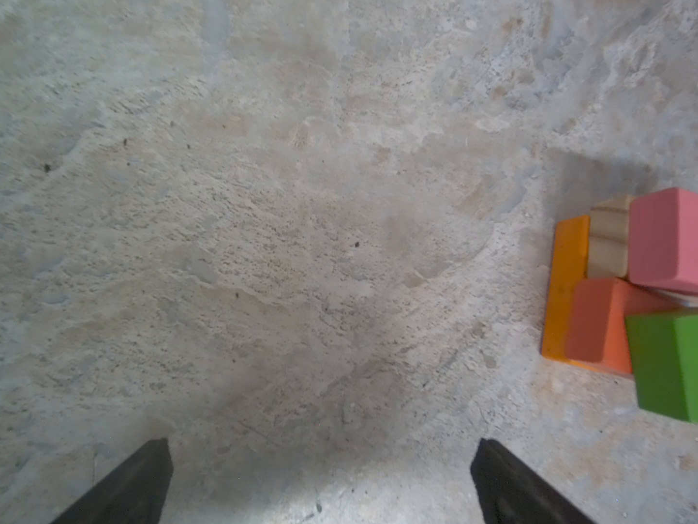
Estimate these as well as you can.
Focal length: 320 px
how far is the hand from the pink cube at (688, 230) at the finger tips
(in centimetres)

The Euclidean distance from the gripper fingertips to the pink cube at (688, 230) is 13.6 centimetres.

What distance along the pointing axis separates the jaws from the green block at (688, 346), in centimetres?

To be level with the green block at (688, 346), the gripper must still advance 1.8 centimetres.

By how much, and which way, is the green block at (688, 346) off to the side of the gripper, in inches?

The left/right displacement of the green block at (688, 346) relative to the tool tip is 4.5 inches to the right.

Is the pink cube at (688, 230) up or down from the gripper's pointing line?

In the gripper frame, the vertical direction toward the pink cube at (688, 230) is up.

